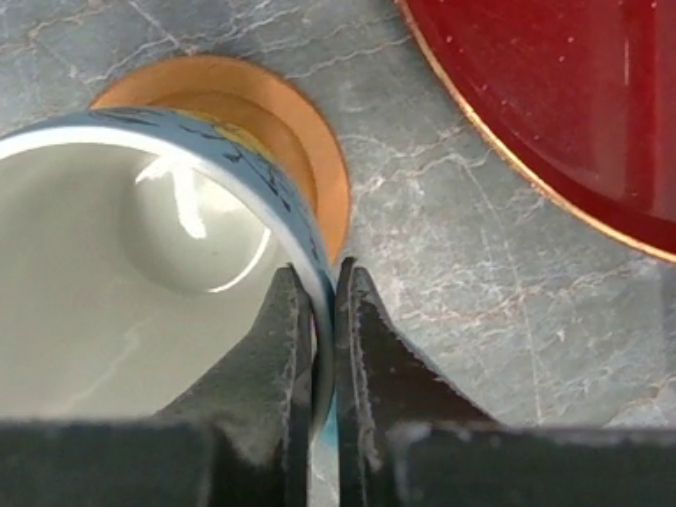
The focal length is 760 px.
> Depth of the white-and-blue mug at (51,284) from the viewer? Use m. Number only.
0.170
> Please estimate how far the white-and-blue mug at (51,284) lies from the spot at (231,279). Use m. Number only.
0.050
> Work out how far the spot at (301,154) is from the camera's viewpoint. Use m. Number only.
0.235
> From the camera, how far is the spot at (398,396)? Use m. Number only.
0.086
